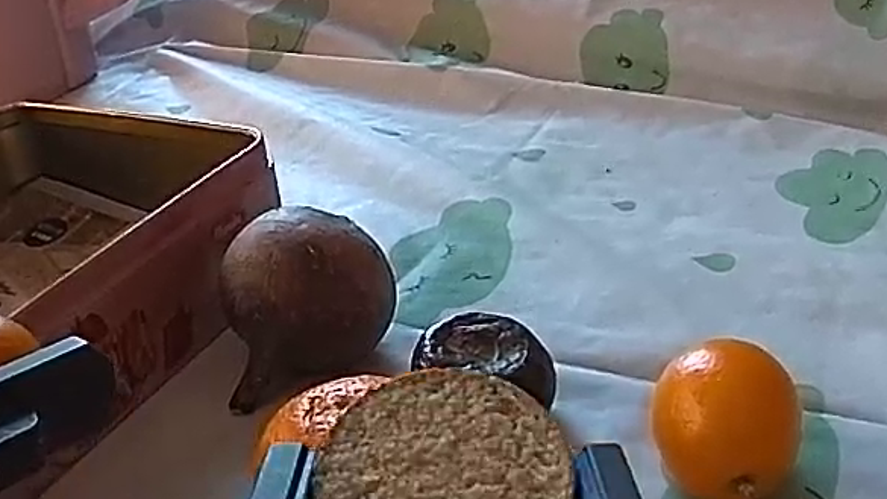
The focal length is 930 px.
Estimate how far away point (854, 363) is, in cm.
24.1
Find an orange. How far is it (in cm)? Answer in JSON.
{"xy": [725, 404], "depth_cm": 19.6}
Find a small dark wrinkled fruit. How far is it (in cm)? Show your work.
Location: (481, 343)
Opposite edges: (427, 332), (556, 371)
Size in the image = sqrt((556 - 427)^2 + (371 - 332)^2) = 135 px
Physical size: about 3.4 cm
Depth = focal length * physical size / size in the image = 930 * 3.4 / 135 = 23.4 cm
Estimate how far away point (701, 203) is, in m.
0.331
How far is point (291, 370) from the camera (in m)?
0.251
